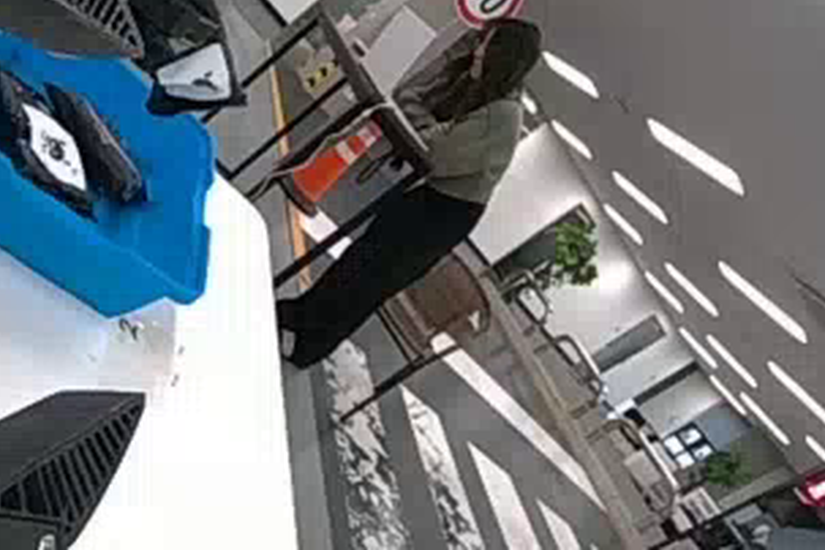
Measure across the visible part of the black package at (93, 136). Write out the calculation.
Physical size: about 11.3 cm
Endpoints: (71, 94), (128, 200)
Apparent size = sqrt((128 - 71)^2 + (200 - 94)^2) = 120 px
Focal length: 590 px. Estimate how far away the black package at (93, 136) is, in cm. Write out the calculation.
Distance = focal length * physical size / apparent size = 590 * 11.3 / 120 = 55.6 cm
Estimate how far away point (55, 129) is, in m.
0.505
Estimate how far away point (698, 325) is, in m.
5.921
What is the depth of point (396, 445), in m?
2.639
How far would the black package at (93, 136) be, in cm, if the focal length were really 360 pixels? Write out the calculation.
Distance = focal length * physical size / apparent size = 360 * 11.3 / 120 = 33.9 cm
